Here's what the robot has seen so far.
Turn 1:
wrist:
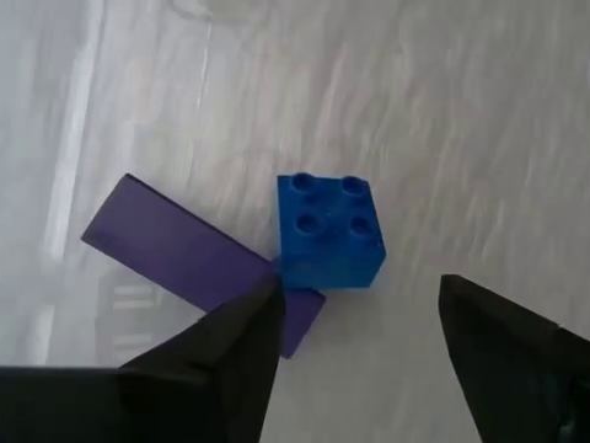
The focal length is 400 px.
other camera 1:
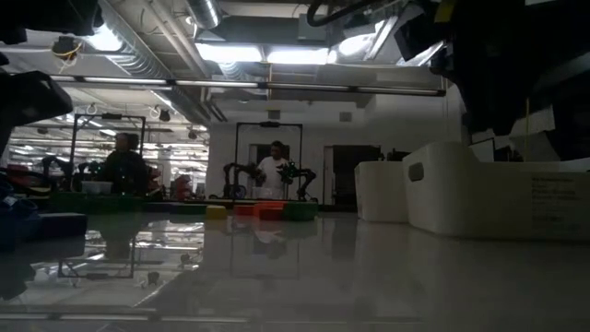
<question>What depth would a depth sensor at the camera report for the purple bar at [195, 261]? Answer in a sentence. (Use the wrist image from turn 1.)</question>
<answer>The depth is 127 millimetres.</answer>
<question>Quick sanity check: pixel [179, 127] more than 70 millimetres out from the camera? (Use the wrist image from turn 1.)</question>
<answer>Yes</answer>
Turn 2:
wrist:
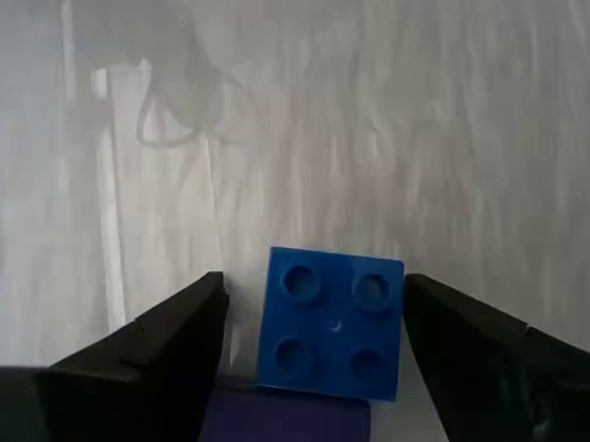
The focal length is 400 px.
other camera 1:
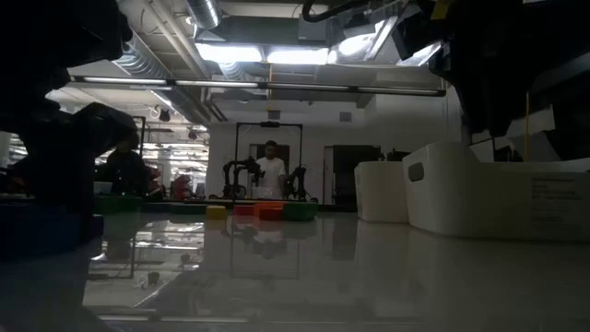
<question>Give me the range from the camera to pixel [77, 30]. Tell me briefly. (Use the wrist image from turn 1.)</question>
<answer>Close to 140 millimetres.</answer>
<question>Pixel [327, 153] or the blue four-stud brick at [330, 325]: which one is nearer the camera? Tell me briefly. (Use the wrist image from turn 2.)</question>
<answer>Looks like the blue four-stud brick at [330, 325].</answer>
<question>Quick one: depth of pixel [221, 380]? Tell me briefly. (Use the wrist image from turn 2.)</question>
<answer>Maybe 100 millimetres.</answer>
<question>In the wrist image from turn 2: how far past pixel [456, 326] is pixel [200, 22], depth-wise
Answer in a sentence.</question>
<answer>Pixel [200, 22] sits 45 millimetres further back.</answer>
